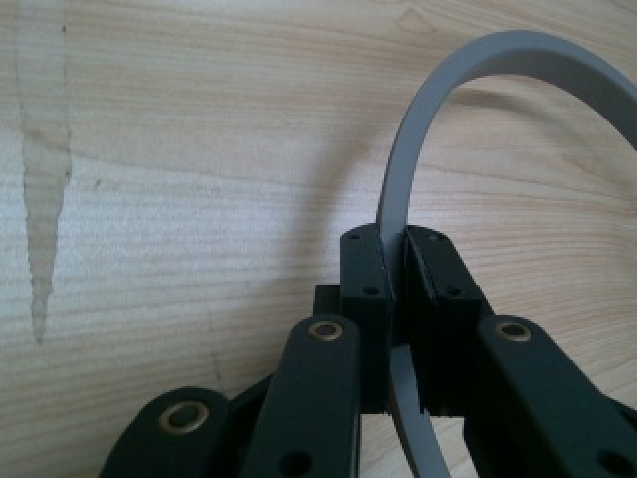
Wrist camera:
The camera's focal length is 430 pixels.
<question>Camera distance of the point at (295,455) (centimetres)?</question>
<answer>4.9 centimetres</answer>
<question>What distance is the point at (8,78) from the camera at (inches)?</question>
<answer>4.1 inches</answer>
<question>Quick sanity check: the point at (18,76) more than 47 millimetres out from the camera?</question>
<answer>yes</answer>
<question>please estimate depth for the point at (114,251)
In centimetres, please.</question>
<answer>10.6 centimetres</answer>
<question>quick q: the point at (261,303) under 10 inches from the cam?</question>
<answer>yes</answer>
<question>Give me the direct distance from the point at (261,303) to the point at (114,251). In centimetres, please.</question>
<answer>3.8 centimetres</answer>
